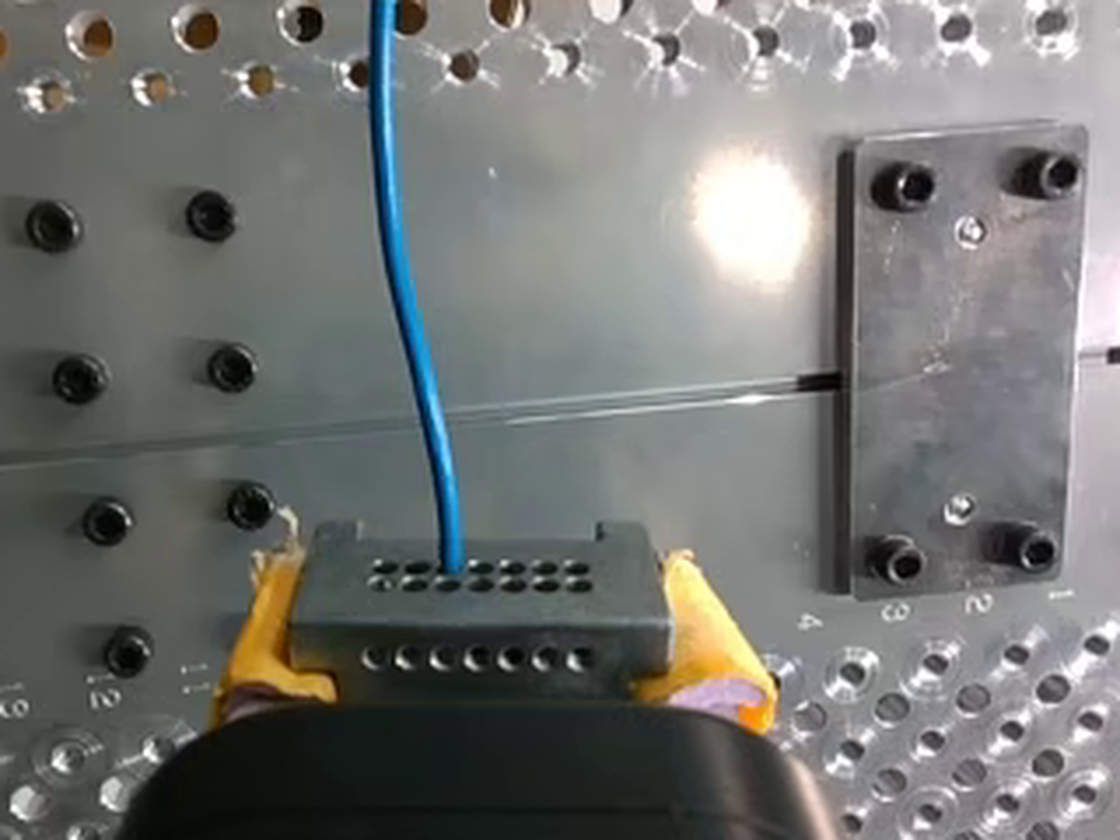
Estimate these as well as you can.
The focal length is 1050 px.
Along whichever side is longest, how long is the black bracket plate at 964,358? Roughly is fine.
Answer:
approx. 0.10 m
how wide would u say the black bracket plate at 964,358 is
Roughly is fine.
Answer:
approx. 0.05 m
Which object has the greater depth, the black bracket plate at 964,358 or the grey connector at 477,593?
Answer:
the black bracket plate
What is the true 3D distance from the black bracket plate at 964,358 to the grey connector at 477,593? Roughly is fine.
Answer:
approx. 0.16 m
